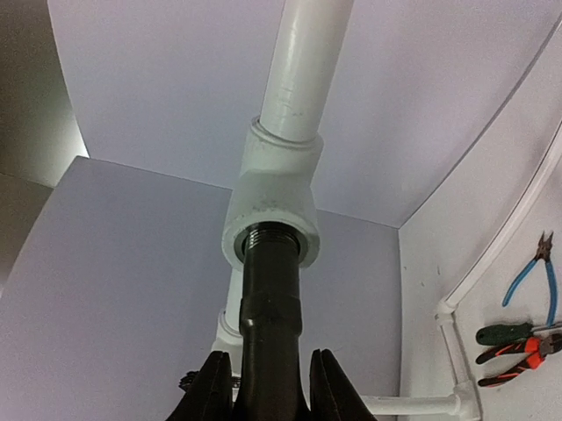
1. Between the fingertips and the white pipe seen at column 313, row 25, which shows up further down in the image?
the fingertips
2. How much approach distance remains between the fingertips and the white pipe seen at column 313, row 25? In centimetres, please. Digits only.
4.8
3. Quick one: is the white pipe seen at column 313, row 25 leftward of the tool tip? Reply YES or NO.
NO
